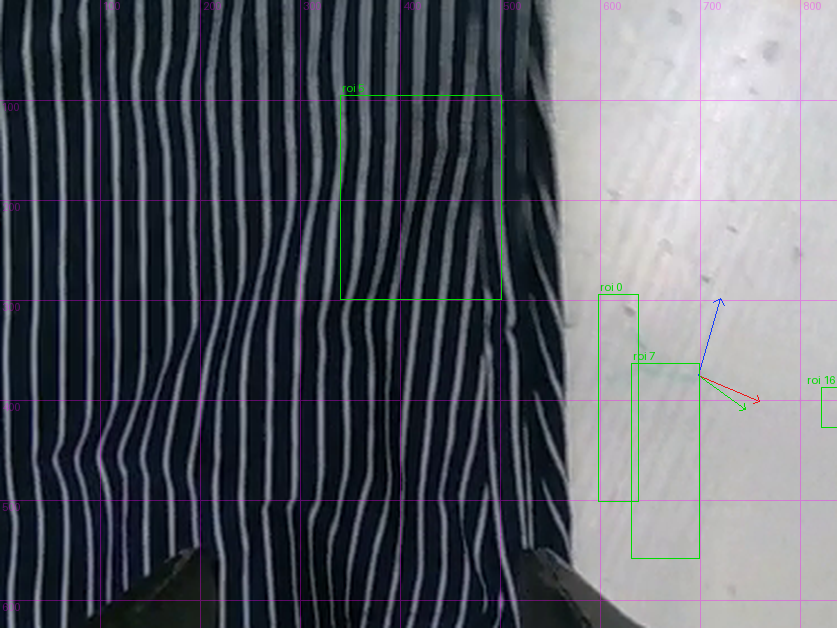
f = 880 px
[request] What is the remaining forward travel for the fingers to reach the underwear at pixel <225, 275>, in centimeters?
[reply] 9.4 cm
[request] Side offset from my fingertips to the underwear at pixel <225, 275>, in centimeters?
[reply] 3.9 cm left
